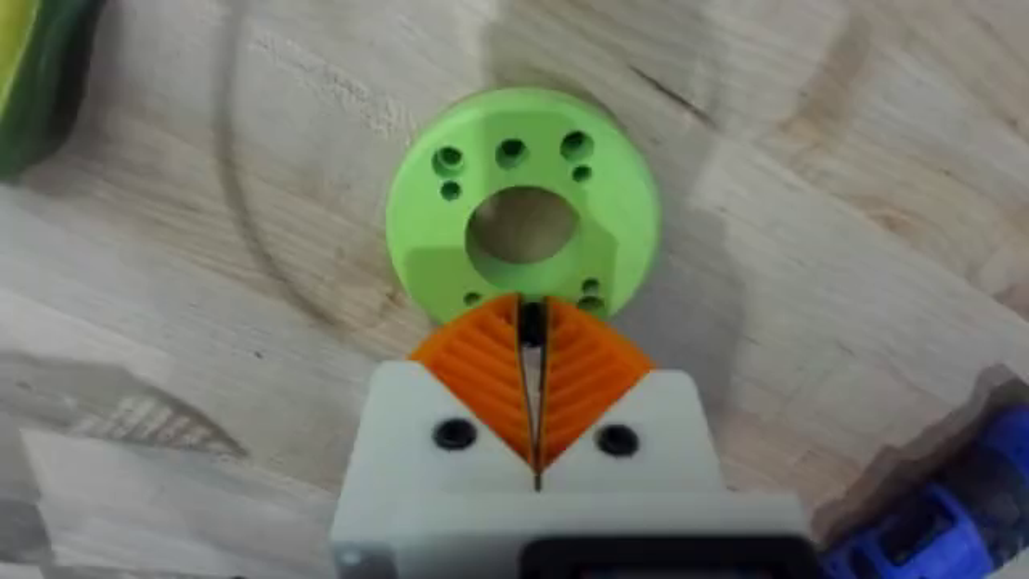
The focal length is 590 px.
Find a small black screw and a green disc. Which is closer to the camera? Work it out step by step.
Small black screw: at (616, 436), depth ≈ 14.1 cm
Green disc: at (520, 137), depth ≈ 17.1 cm
Comparison: 14.1 < 17.1
Closer to the camera: small black screw
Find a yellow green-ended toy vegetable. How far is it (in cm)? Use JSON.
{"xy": [49, 26], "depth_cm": 15.9}
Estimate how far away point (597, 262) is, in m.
0.192
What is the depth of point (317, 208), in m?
0.203
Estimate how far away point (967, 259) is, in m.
0.216
